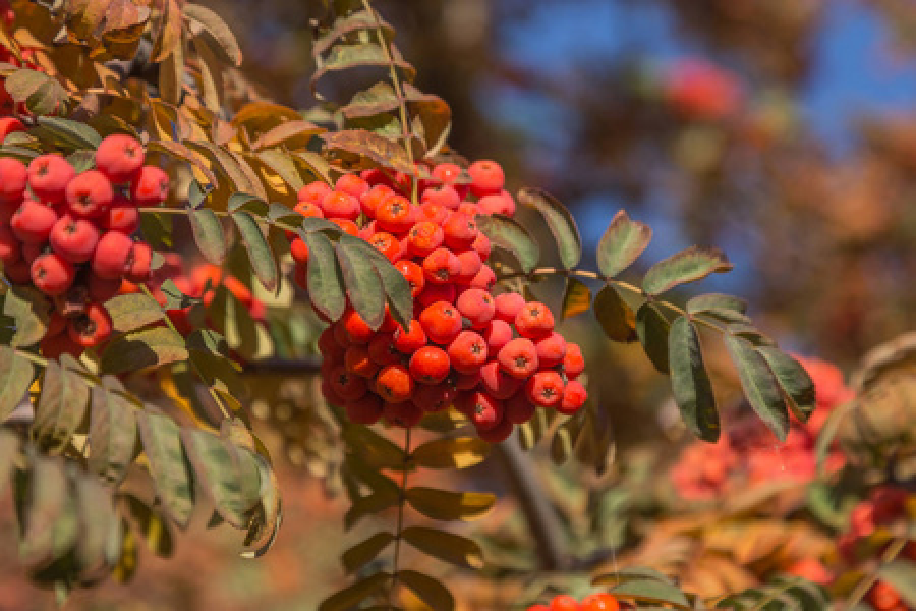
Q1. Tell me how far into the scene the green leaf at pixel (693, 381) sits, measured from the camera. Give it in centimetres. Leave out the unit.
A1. 33.0

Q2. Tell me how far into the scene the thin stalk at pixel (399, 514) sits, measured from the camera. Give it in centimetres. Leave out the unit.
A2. 37.6

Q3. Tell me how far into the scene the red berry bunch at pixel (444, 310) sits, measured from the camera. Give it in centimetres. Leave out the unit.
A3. 30.9

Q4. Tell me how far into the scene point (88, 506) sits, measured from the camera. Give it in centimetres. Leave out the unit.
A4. 25.6

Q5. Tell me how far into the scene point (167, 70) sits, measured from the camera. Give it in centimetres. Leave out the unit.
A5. 34.9

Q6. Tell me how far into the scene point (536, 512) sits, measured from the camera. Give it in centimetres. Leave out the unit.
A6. 46.9

